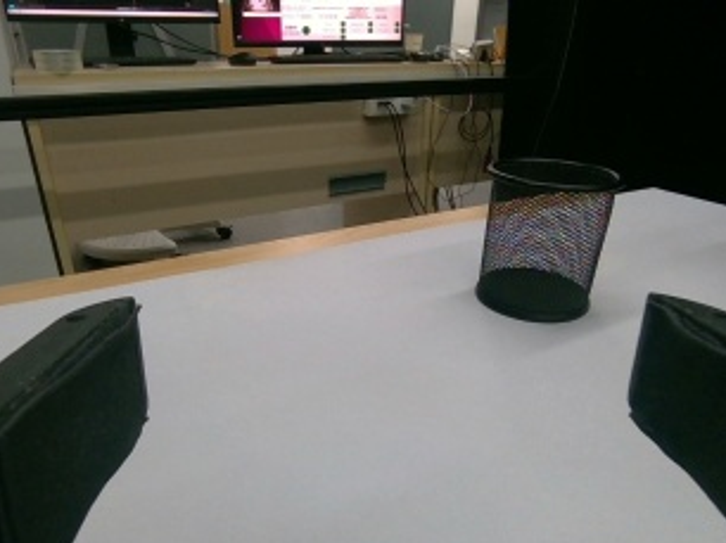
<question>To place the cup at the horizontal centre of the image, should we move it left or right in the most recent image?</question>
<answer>left</answer>
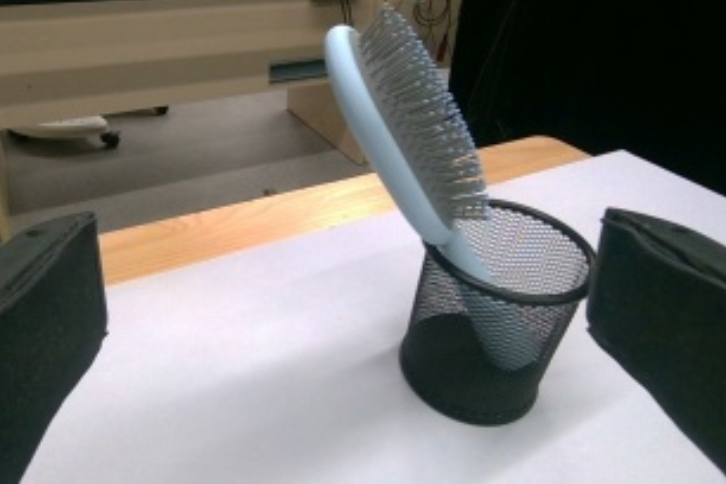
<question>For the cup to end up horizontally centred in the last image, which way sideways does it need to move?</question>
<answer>left</answer>
